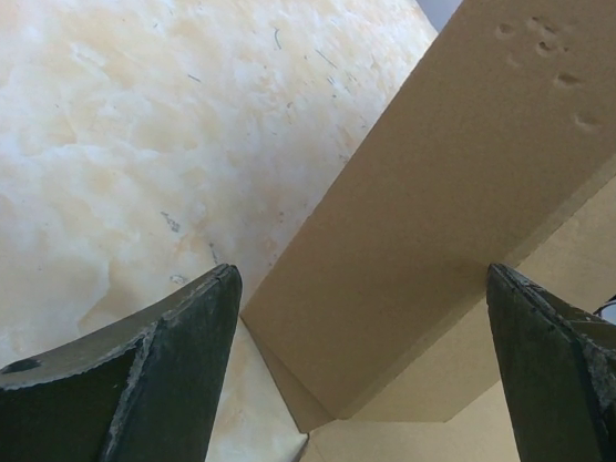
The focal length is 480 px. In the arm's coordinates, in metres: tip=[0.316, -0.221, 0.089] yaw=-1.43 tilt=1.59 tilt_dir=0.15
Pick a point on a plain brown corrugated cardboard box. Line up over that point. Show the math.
Plain brown corrugated cardboard box: pixel (579, 124)
Where the gripper would land: (224, 355)
Gap right in the picture ≈ 0.013 m
Gap up in the picture ≈ 0.018 m
Picture right, in the arm's axes = (cos(yaw), sin(yaw)) = (cos(-1.43), sin(-1.43)) = (0.140, -0.990)
Picture up, in the arm's axes = (-sin(yaw), cos(yaw)) = (0.990, 0.140)
Move = gap right × picture right + gap up × picture up = 0.013 × (0.140, -0.990) + 0.018 × (0.990, 0.140) = (0.020, -0.010) m
New position = tip + move = (0.316, -0.221) + (0.020, -0.010) = (0.336, -0.231) m
Length of the move = √(0.020² + (-0.010)²) = 0.022 m
Lined up already (within 0.02 m)? 0.022 ≥ 0.02, so no
